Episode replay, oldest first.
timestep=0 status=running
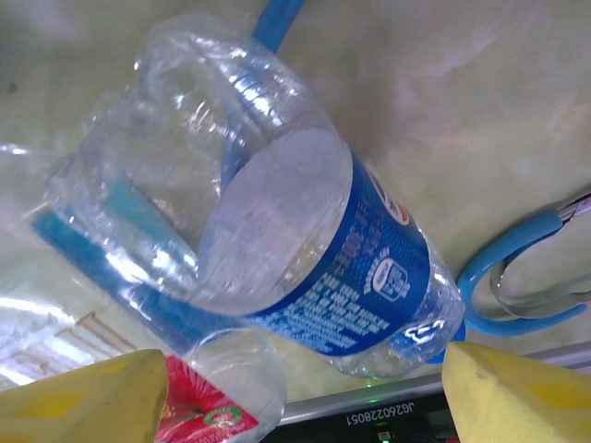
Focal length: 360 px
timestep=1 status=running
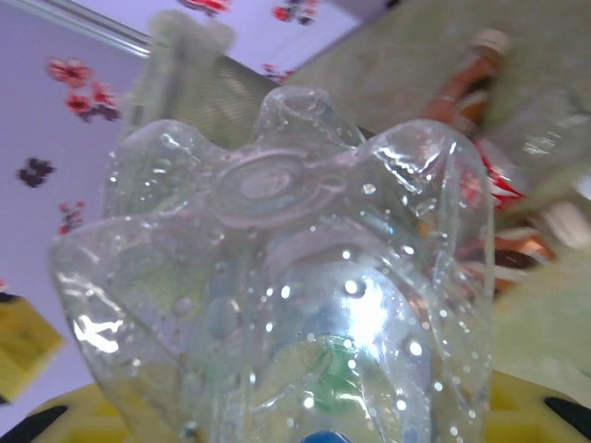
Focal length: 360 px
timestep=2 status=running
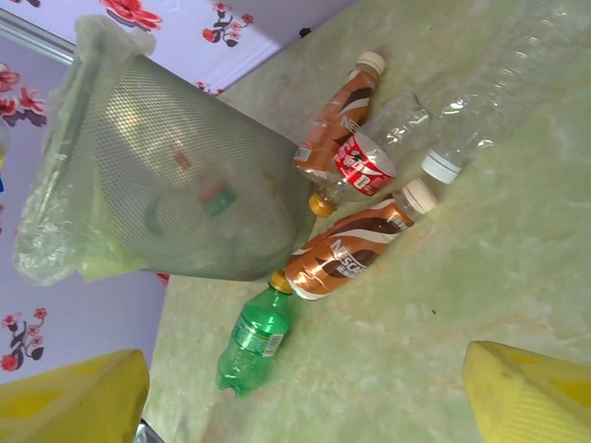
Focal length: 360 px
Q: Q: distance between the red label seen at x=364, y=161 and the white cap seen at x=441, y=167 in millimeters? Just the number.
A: 71
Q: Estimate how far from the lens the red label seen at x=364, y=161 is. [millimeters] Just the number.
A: 348
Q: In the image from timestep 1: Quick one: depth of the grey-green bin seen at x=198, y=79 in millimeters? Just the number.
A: 259
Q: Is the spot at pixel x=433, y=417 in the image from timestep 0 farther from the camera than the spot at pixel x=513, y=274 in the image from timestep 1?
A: no
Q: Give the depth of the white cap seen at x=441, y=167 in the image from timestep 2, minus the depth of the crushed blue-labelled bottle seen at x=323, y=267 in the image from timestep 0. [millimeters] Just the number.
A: 235
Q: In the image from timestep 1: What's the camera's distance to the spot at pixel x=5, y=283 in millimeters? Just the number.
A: 607
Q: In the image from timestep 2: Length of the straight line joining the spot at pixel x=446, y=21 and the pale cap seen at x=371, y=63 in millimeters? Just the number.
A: 87
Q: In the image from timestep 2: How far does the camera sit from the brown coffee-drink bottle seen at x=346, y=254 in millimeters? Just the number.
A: 344
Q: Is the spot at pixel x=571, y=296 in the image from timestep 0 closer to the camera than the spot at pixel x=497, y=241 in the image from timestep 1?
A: yes
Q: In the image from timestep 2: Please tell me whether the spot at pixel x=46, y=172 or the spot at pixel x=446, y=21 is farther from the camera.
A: spot at pixel x=446, y=21
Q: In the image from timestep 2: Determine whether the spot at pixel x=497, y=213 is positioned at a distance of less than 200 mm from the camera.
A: no
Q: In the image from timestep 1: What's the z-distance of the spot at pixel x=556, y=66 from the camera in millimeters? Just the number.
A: 308
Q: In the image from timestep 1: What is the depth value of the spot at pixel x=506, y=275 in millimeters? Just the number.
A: 273
